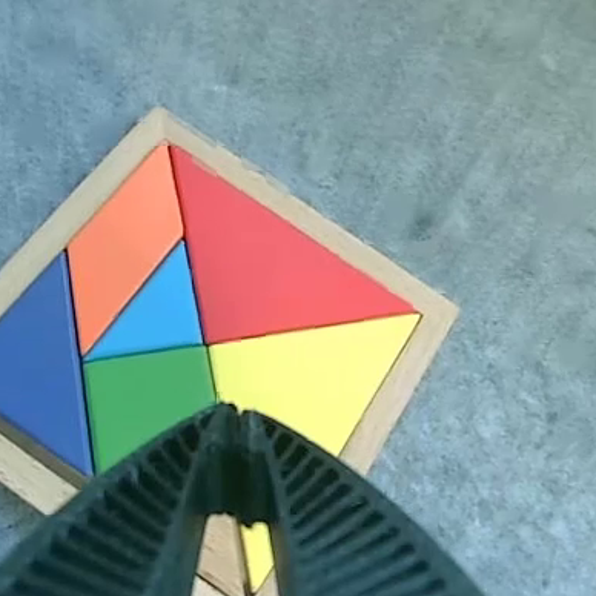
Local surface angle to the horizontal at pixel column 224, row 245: 1 degree
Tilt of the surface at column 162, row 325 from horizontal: 1 degree
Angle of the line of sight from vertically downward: 25 degrees
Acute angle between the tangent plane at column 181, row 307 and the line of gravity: 89 degrees
